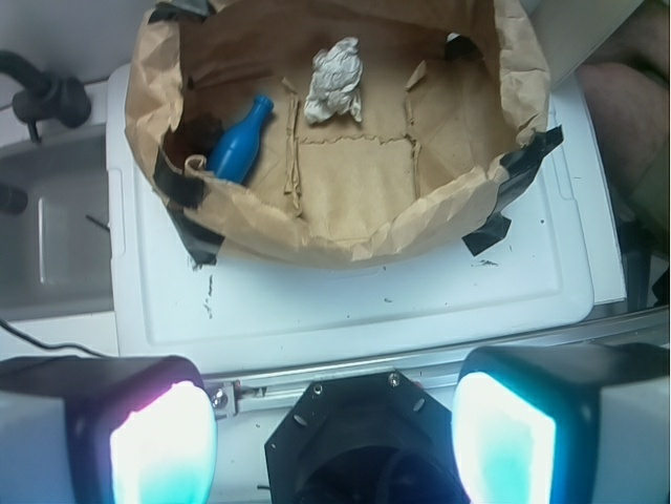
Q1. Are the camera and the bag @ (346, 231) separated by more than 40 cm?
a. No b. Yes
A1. a

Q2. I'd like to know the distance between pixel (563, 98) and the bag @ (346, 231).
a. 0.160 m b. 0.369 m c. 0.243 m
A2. c

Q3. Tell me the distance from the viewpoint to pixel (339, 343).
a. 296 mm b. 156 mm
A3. a

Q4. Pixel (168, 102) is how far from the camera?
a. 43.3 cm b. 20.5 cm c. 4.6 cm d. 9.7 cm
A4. b

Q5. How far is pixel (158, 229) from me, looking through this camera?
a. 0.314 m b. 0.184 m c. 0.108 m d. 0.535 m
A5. a

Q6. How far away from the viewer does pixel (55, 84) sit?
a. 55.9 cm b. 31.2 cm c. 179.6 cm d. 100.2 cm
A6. b

